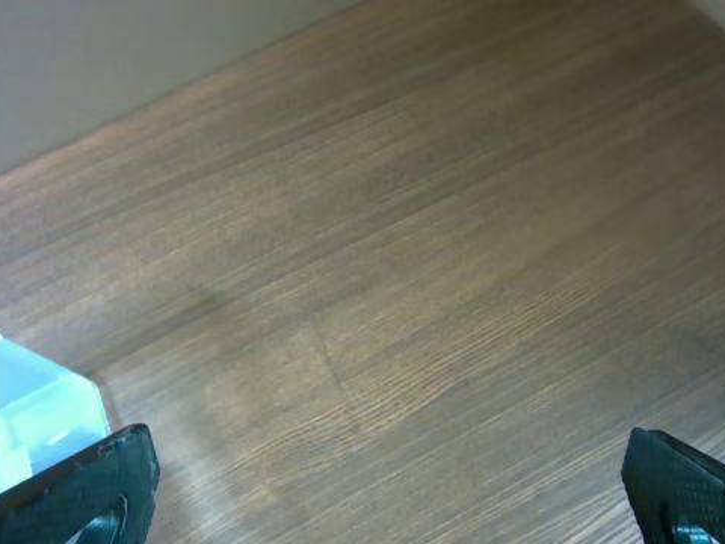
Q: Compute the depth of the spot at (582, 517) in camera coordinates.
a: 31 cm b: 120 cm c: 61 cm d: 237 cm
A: a
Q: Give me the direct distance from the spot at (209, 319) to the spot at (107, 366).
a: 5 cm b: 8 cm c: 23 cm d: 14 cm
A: b
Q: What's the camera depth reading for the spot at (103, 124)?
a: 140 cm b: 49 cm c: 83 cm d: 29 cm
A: b
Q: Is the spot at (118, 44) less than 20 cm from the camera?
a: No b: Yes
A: a
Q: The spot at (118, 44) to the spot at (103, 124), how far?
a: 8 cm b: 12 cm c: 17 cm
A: a
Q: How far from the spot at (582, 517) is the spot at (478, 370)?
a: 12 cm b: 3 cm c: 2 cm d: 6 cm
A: a
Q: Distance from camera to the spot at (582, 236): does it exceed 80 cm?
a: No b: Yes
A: a
